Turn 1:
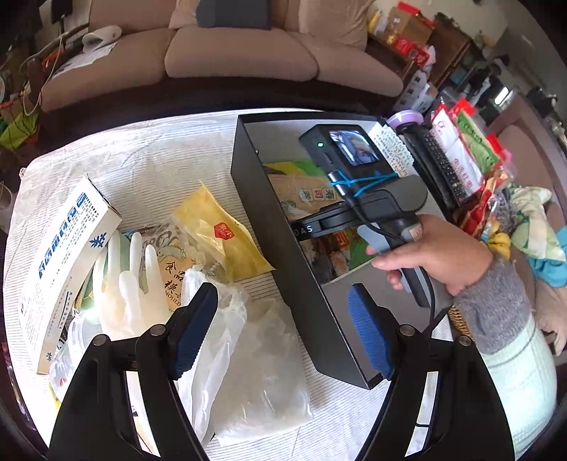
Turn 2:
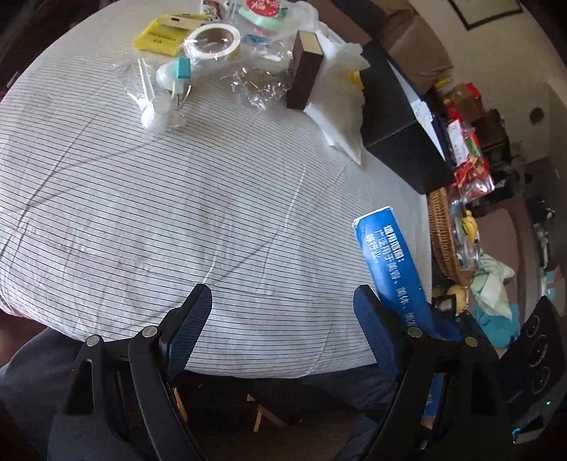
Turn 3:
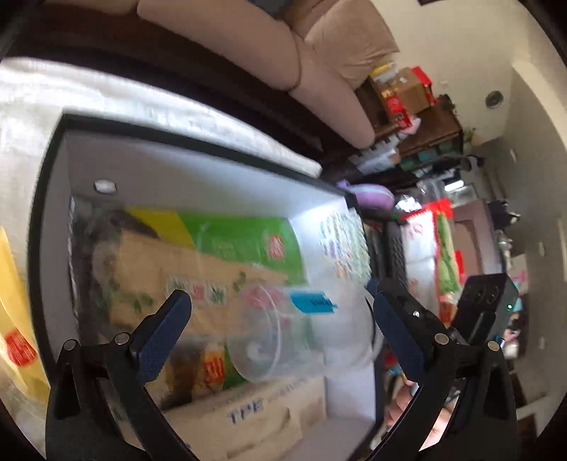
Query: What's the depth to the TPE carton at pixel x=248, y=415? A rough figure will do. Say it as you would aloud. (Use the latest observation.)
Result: One hundred fifty-six millimetres.
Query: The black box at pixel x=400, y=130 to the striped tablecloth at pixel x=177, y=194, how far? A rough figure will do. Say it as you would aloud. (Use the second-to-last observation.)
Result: Three hundred fifty-one millimetres.
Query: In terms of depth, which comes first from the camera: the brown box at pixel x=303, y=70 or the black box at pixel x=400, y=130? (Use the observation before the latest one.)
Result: The brown box.
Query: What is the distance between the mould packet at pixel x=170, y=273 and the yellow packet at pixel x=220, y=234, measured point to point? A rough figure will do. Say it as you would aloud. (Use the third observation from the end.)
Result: Seventy-six millimetres.
